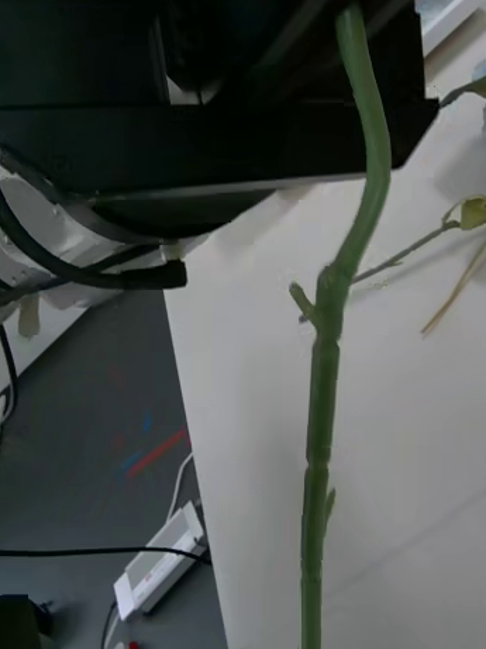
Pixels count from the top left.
How far from the camera would you say the spot at <111, 501> is? Answer in feet. A rough figure will do.

It's roughly 6 feet from the lens.

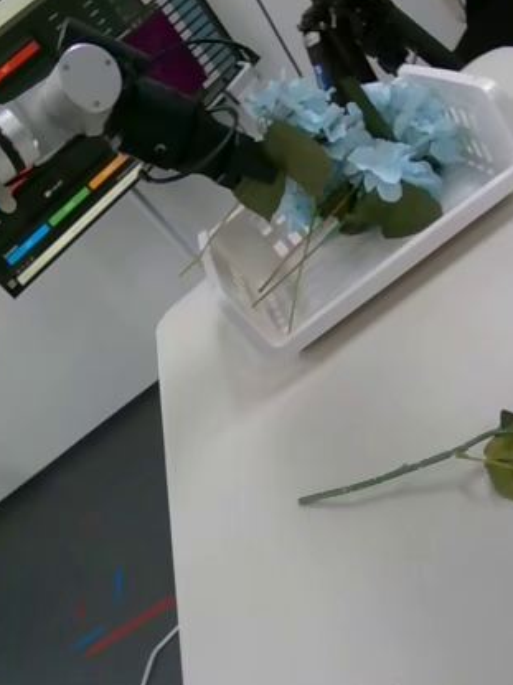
How far from the camera would you say the monitor seen at <9, 47> is? Answer in feet. A rough figure will do.

It's roughly 6 feet from the lens.

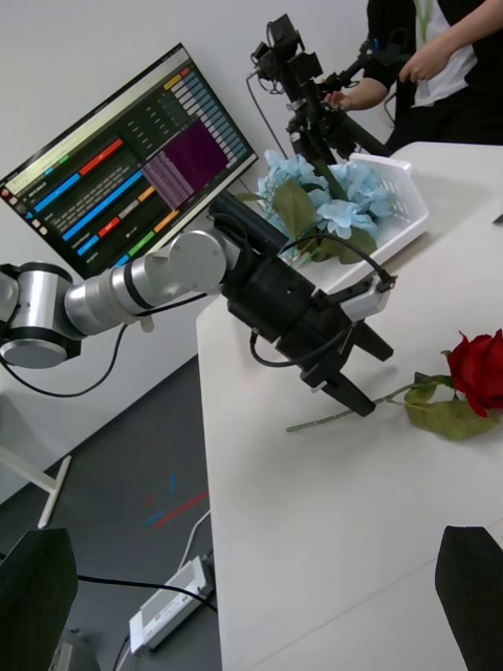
How far from the camera would you say the monitor seen at <132, 168> is? Answer in feet. A rough figure will do.

It's roughly 6 feet from the lens.

